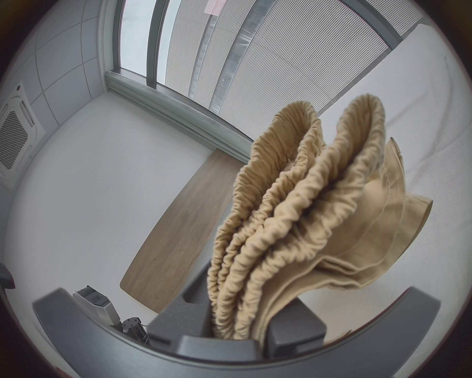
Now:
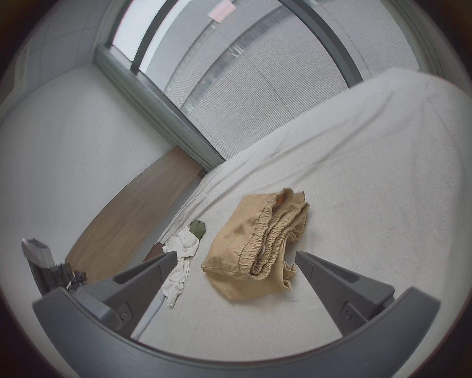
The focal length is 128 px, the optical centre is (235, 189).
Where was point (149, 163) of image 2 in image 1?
[192, 172]
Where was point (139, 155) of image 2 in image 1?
[180, 167]
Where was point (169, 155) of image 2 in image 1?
[211, 160]
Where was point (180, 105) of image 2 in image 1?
[207, 108]
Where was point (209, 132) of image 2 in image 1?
[248, 127]
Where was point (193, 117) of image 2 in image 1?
[227, 114]
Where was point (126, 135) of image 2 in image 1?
[162, 150]
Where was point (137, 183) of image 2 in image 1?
[184, 196]
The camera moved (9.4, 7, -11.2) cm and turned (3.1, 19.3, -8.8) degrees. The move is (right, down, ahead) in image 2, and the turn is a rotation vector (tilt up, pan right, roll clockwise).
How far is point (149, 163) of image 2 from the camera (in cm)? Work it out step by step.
In image 1: (192, 172)
Lens distortion: too large to triangulate
Estimated depth ≈ 109.5 cm
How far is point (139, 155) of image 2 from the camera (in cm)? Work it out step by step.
In image 1: (180, 167)
Lens distortion: too large to triangulate
Estimated depth ≈ 103.8 cm
